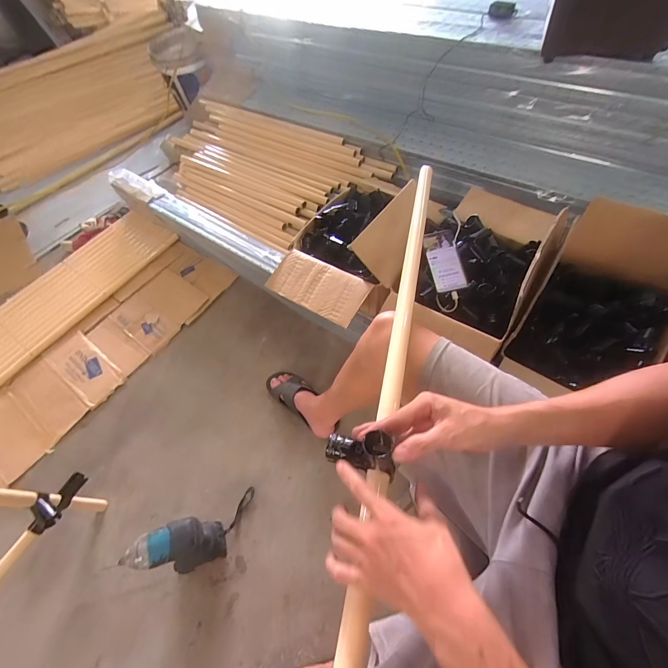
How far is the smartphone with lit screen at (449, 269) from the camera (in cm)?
81.5
